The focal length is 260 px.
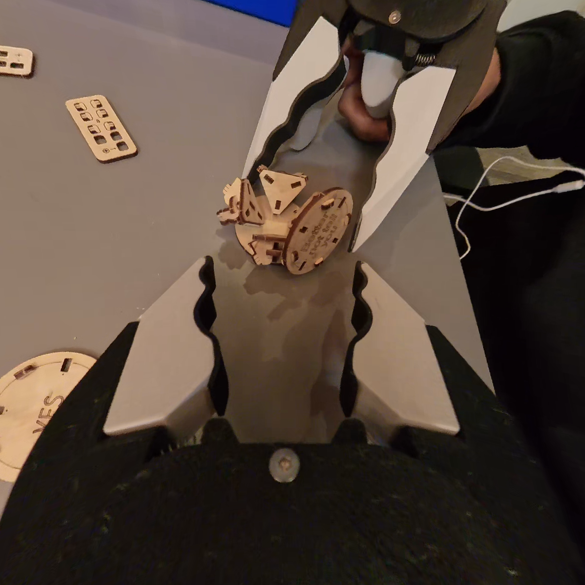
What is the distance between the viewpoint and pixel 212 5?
24.5 centimetres

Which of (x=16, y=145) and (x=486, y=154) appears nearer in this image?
(x=16, y=145)

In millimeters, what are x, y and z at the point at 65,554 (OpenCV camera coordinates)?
(-35, 40, 40)

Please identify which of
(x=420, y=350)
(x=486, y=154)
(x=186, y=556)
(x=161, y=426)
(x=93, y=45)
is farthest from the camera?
(x=486, y=154)

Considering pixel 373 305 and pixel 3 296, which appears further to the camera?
pixel 3 296

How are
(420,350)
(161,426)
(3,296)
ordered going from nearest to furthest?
(161,426) < (420,350) < (3,296)

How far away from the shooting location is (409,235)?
0.216 meters

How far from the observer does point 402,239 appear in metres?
0.212

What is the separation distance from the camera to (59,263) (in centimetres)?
14.0

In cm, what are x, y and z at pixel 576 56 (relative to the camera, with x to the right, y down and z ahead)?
(23.2, -19.3, 21.1)

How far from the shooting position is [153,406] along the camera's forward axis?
0.064 metres

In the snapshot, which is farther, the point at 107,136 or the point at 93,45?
the point at 93,45

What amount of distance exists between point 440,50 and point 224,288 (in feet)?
0.569

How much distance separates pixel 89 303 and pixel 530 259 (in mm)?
305

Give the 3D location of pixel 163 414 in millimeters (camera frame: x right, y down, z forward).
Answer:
(-31, 29, 63)

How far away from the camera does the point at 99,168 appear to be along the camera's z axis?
0.164 metres

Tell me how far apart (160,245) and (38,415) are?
0.099 metres

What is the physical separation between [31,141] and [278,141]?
0.500 feet

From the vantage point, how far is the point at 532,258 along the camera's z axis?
20.5 cm

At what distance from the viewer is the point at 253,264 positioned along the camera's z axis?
0.561ft

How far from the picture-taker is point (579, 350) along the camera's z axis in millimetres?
167

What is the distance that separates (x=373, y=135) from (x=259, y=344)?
185mm

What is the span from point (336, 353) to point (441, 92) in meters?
0.153
